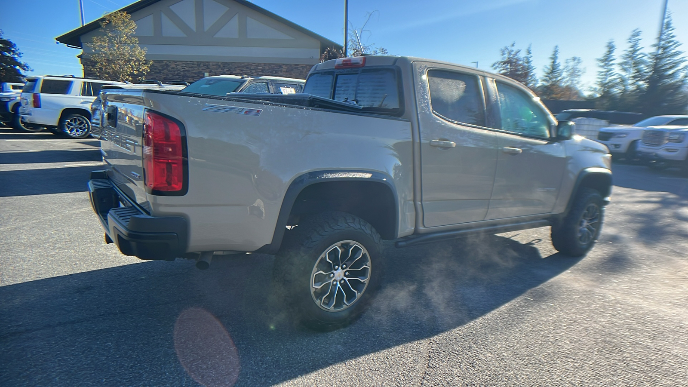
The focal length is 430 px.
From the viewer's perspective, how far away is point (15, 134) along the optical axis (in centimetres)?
1484

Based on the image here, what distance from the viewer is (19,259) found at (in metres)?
4.05

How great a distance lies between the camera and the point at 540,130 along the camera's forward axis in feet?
14.6

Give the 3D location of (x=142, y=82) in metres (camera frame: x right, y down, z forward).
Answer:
(-9.17, -5.05, 19.50)

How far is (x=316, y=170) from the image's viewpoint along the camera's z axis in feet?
9.24

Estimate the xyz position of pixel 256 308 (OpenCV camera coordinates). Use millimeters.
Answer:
(-680, 898, 3336)

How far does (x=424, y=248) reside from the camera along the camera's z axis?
16.8ft

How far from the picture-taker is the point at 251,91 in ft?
28.7

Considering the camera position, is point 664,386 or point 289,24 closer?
point 664,386

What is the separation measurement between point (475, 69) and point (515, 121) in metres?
0.71

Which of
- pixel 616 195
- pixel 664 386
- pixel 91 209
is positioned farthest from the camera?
pixel 616 195

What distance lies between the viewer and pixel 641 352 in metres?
2.93

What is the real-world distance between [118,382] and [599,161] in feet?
17.0

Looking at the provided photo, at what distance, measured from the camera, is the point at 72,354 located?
259cm

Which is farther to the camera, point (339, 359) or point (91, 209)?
point (91, 209)

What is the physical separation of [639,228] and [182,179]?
675 cm

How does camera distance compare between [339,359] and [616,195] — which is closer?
[339,359]

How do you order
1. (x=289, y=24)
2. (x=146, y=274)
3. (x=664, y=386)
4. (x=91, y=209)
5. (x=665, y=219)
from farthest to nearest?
(x=289, y=24), (x=665, y=219), (x=91, y=209), (x=146, y=274), (x=664, y=386)

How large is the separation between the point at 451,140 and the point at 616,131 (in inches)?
557

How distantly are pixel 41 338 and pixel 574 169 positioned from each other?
5020 mm

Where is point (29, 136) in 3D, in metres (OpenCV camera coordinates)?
(-10.49, -1.90, 14.27)

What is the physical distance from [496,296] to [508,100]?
1.90m

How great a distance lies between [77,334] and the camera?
2809 mm
